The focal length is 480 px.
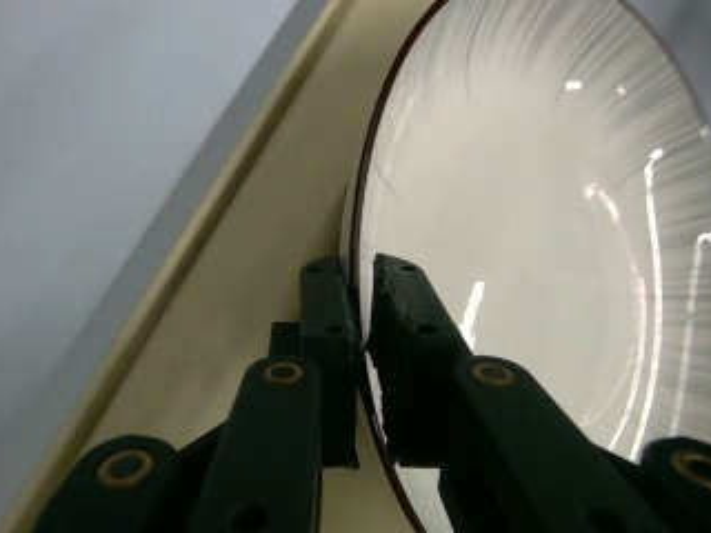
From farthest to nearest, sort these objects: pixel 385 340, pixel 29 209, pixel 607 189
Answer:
pixel 607 189, pixel 29 209, pixel 385 340

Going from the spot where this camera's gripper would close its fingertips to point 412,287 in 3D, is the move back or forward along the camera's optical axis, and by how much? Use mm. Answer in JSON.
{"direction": "back", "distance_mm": 20}

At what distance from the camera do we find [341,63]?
0.16m

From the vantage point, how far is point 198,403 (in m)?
0.13

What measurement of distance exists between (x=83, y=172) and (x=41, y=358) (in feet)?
0.16

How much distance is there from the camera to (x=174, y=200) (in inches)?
5.15

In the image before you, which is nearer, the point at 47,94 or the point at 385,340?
the point at 385,340

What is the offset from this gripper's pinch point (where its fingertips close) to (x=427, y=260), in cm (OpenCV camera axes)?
(2.3, -0.9, 4.6)

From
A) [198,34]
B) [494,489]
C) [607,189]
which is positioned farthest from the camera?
[607,189]

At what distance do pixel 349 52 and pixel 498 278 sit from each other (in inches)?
3.65

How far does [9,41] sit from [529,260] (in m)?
0.17

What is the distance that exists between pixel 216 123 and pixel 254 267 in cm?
4.4

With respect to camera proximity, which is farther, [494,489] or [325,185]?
[325,185]

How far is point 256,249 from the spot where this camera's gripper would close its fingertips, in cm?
4.0

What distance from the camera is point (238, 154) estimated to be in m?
0.13

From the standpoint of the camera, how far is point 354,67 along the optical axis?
0.16m

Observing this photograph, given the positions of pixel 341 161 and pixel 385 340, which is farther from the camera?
pixel 341 161

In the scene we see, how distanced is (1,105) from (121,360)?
72 millimetres

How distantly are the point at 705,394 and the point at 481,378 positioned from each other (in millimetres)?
180

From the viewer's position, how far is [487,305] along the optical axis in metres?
0.17

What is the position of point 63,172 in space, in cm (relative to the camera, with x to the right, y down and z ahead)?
(-7.7, -2.5, 12.0)

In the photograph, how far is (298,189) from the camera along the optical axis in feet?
0.48

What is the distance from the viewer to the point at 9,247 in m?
0.11

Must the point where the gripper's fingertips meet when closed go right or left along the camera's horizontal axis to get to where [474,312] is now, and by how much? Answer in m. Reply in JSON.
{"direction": "right", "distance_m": 0.041}

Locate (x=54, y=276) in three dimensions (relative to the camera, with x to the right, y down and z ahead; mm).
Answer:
(-77, 3, 117)

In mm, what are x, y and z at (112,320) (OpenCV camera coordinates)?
(-63, 14, 121)

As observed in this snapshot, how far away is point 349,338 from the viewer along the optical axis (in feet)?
0.26
